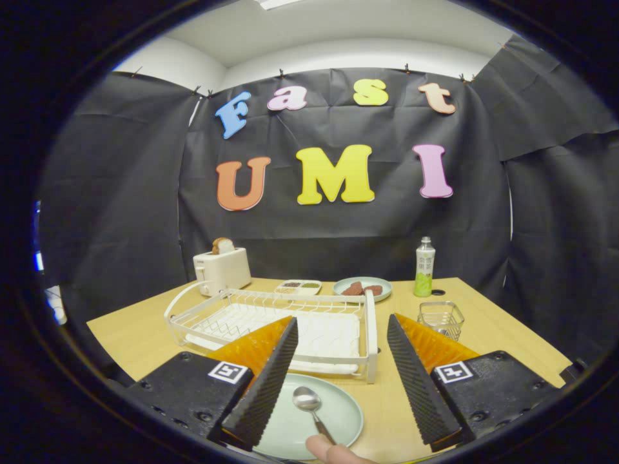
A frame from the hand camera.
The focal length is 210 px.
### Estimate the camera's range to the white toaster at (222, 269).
66.2 cm

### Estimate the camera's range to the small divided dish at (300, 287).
76.9 cm

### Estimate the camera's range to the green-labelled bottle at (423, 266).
54.4 cm

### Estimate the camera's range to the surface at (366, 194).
85.9 cm

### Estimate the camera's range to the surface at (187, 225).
104.6 cm

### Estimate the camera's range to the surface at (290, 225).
94.2 cm

